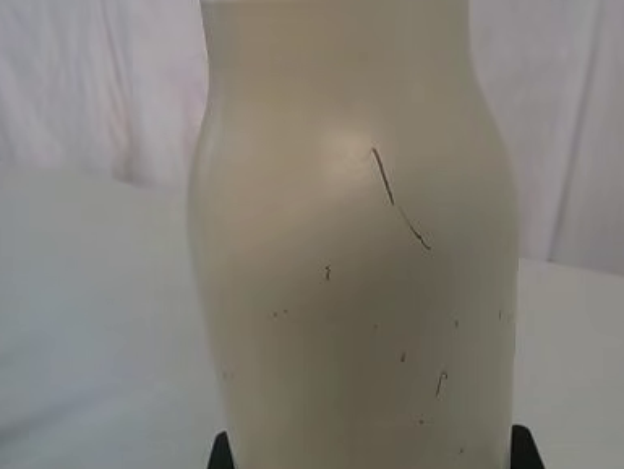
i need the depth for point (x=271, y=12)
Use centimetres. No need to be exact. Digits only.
10
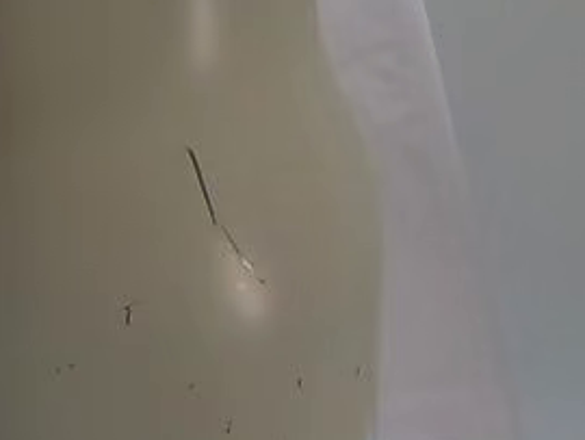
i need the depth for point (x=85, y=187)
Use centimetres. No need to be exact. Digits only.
10
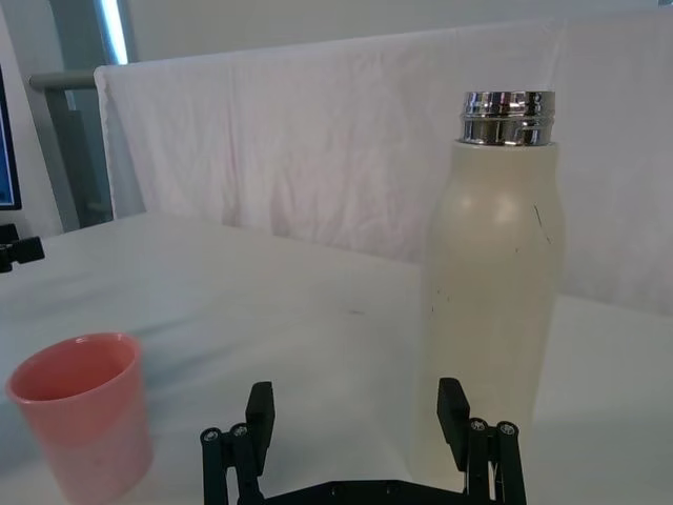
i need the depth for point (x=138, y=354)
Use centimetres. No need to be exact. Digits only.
24
